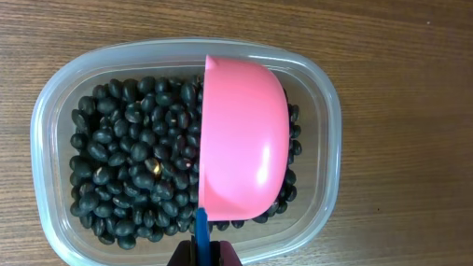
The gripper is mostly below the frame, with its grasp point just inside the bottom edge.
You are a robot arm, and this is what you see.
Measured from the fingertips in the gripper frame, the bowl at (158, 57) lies 23 millimetres to the left, 50 millimetres up and 74 millimetres forward.
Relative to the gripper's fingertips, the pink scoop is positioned 15 millimetres to the right, 27 millimetres up and 33 millimetres forward.
